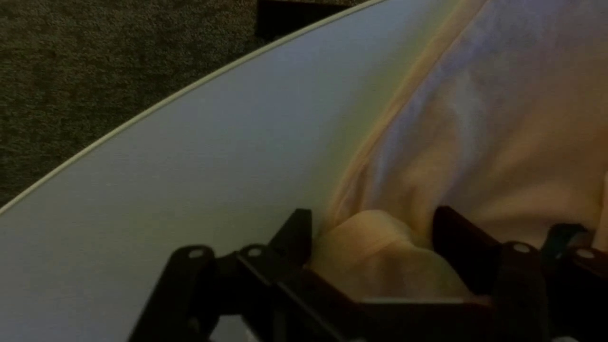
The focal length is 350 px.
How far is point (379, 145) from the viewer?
15.2 centimetres

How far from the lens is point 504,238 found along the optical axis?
0.164 metres

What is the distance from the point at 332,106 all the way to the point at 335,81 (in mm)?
11

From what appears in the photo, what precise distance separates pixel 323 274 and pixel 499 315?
0.078m

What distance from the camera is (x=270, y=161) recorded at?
6.24 inches

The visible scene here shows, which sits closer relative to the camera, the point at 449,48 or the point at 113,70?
the point at 449,48

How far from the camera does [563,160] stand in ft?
0.530

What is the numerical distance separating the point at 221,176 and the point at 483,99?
0.403 ft

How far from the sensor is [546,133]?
160mm

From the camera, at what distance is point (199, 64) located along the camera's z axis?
81.5 cm

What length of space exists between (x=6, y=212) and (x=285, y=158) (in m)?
0.122

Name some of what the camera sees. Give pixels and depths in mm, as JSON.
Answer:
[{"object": "marker", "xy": [564, 236], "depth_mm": 164}]

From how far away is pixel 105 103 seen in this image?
0.803m

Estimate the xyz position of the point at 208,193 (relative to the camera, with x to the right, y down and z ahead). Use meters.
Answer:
(-0.044, 0.009, 0.158)

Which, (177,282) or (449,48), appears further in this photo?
(449,48)

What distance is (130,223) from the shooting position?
0.513ft

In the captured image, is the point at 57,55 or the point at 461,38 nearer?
the point at 461,38

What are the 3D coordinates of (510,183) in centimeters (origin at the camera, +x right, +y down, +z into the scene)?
(9.5, 0.5, 16.2)
